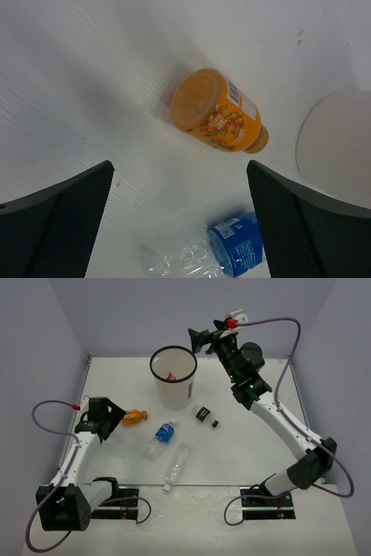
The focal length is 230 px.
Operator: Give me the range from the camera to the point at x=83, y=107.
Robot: It's roughly 8.3 inches from the lens.
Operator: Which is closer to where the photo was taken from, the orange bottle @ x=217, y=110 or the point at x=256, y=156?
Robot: The orange bottle @ x=217, y=110 is closer to the camera.
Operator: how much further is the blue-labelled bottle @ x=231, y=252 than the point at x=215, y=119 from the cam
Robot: Roughly 3.2 inches farther from the camera.
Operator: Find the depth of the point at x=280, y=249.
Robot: The camera is 3.8 inches from the point at x=280, y=249.
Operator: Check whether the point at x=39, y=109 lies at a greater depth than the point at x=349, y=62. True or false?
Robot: False
